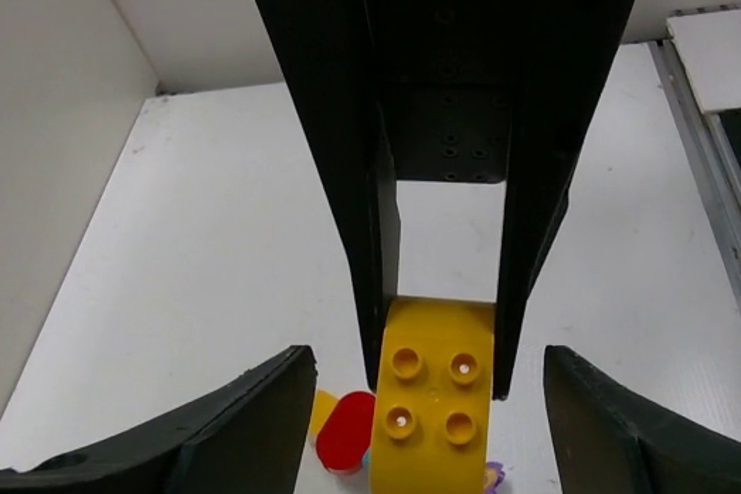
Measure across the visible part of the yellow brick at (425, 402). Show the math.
Physical size ≈ 3.1 cm
Endpoints: (378, 399), (489, 408)
Size in the image = √((489 - 378)² + (408 - 399)²) = 111 px
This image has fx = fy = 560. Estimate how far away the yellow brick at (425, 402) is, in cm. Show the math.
Depth = focal length · physical size / size in the image = 560 · 3.1 / 111 = 15.6 cm
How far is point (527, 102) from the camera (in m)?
0.129
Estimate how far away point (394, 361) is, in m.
0.153
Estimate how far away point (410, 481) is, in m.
0.150
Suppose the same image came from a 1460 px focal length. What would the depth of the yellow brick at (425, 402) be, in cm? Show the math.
Depth = focal length · physical size / size in the image = 1460 · 3.1 / 111 = 40.8 cm
